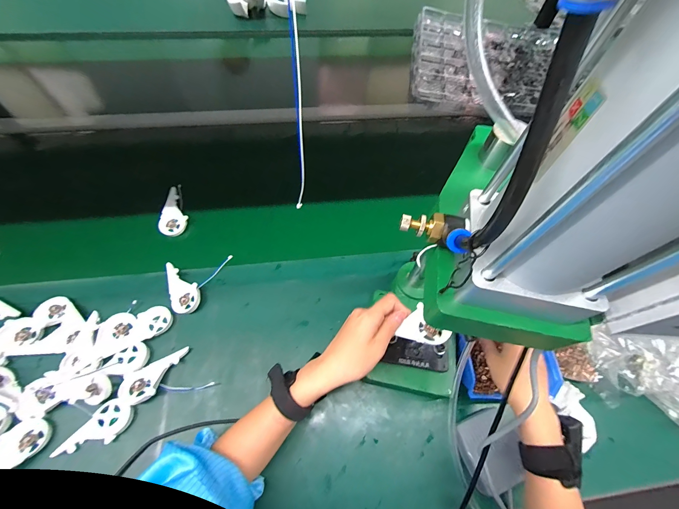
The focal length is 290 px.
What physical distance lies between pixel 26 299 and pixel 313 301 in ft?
1.54

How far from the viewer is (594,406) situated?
432 mm

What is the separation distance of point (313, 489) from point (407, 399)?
0.17m

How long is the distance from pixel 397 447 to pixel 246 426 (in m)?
0.21

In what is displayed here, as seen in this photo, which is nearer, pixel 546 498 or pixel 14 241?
pixel 546 498

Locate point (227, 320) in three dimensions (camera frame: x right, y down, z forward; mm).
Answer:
(-183, 108, 472)

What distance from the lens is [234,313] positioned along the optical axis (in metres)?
0.48

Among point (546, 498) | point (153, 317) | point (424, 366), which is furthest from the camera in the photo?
point (153, 317)

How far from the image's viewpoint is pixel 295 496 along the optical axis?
36.6cm

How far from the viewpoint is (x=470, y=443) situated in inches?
15.01

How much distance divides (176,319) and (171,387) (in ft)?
0.33

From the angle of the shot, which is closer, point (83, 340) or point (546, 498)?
point (546, 498)

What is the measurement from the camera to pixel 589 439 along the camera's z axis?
38.9 centimetres

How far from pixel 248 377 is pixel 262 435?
13.1 centimetres

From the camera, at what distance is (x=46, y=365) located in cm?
43.3

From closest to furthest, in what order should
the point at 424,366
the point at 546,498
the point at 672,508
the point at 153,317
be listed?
the point at 546,498 < the point at 424,366 < the point at 153,317 < the point at 672,508

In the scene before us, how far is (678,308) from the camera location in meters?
0.14

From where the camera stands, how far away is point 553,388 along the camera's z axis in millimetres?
392

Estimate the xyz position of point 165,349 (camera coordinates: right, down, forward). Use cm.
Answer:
(-26.6, 14.5, 44.1)

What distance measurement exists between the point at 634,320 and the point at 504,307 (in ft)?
0.21

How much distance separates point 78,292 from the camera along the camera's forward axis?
482 millimetres

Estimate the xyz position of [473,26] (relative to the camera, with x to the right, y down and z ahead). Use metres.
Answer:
(0.065, -0.111, 0.140)

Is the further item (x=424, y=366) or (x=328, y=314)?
(x=328, y=314)
